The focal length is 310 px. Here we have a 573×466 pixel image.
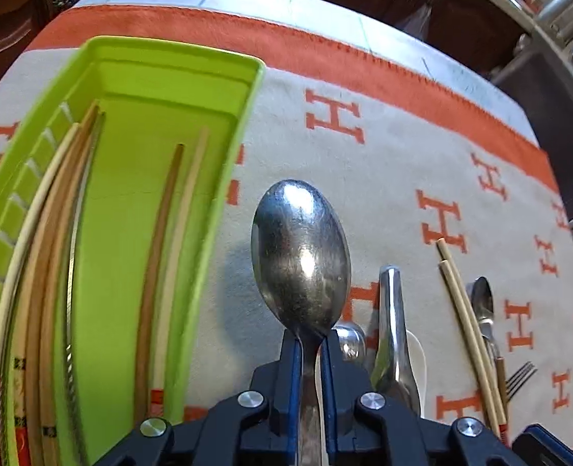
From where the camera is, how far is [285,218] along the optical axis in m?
0.124

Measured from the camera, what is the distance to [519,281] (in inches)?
8.93

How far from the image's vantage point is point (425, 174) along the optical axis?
0.762ft

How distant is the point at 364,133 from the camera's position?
228mm

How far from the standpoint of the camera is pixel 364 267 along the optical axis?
0.604 ft

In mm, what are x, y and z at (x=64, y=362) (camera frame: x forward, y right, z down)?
(117, -111, 60)

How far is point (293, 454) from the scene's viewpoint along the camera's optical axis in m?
0.063

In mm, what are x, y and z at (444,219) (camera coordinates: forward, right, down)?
(220, 121, -12)

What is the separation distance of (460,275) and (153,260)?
0.205 m

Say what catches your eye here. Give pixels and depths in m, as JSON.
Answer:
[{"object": "green tray", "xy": [184, 63], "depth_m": 0.163}, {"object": "large metal spoon", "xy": [300, 256], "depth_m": 0.116}]

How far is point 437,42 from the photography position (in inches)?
29.59

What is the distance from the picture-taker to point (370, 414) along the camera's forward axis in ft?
0.229

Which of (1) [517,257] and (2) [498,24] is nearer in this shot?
(1) [517,257]

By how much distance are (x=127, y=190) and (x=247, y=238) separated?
0.244ft

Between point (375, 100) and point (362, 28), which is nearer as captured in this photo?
point (375, 100)

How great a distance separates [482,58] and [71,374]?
1171 millimetres

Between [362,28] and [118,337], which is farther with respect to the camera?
[362,28]

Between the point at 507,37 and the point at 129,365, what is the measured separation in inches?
45.05
